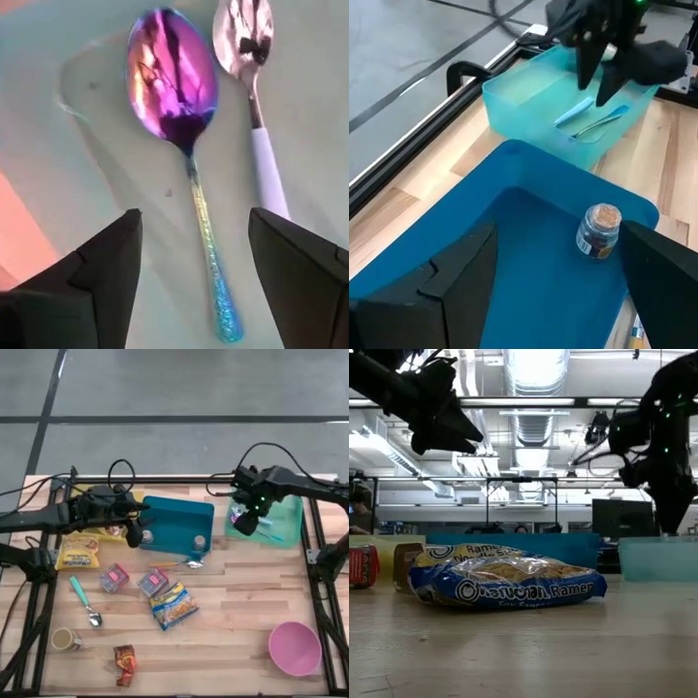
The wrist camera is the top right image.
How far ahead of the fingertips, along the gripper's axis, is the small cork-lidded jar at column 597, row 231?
0.175 metres
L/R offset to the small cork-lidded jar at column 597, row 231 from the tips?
right 0.053 metres
